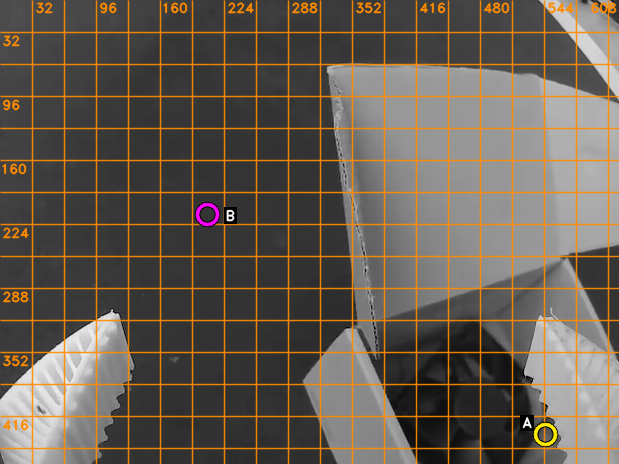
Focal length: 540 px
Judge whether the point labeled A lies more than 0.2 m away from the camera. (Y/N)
Y
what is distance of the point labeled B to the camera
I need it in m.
~0.372 m
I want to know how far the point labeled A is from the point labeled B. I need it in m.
~0.298 m
